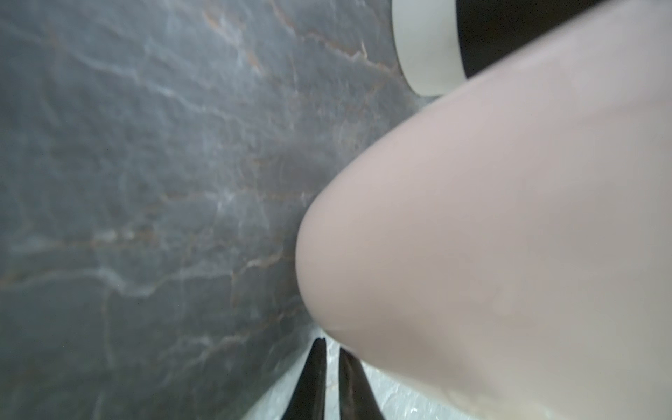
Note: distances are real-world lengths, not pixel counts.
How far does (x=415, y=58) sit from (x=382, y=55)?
19 millimetres

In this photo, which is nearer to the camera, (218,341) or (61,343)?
(61,343)

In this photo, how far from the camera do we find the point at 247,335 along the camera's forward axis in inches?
3.09

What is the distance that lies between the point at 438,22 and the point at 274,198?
0.335ft

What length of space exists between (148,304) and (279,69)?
0.074 metres

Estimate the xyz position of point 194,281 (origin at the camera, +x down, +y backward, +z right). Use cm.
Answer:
(1.8, -6.5, -3.9)

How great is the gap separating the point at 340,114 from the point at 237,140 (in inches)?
1.88

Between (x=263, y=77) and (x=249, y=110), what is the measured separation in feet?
0.038

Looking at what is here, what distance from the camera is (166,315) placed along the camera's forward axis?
0.200 feet

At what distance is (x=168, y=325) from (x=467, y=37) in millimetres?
148

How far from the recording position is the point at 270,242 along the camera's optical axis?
0.081m

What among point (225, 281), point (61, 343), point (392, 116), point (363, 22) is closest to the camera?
point (61, 343)

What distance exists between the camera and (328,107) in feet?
0.311

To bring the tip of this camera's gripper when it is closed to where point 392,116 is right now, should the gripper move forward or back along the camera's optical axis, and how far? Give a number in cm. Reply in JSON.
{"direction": "forward", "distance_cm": 3.6}

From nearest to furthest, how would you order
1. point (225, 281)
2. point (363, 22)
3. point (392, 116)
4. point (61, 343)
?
point (61, 343) → point (225, 281) → point (363, 22) → point (392, 116)

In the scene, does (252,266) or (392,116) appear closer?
(252,266)

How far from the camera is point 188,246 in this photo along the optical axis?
63 mm

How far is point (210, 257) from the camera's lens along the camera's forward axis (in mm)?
68

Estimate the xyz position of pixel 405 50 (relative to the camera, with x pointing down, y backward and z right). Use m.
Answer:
(-0.079, -0.122, 0.037)

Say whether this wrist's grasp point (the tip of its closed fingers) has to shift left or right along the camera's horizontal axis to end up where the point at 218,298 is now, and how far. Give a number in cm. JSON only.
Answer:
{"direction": "left", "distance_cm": 3.4}

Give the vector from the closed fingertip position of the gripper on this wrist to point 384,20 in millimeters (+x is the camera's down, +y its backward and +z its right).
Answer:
(-141, -22, 26)

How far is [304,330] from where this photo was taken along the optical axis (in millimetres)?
98

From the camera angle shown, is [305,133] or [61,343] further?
[305,133]

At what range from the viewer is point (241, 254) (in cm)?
7.5

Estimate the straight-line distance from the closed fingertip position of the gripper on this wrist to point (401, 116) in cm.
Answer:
12.0

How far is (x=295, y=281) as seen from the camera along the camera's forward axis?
0.091m

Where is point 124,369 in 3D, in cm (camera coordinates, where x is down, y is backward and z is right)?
(3.5, -5.6, -5.0)
